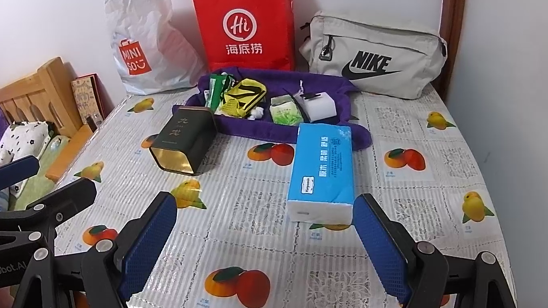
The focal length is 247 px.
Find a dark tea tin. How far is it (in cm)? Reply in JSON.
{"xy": [183, 140], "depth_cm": 39.8}
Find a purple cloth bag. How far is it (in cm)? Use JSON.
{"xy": [260, 129], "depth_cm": 46.2}
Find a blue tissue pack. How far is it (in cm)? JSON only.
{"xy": [320, 172], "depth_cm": 32.5}
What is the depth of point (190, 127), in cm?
42.3
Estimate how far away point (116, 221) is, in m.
0.346
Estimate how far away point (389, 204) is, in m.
0.332
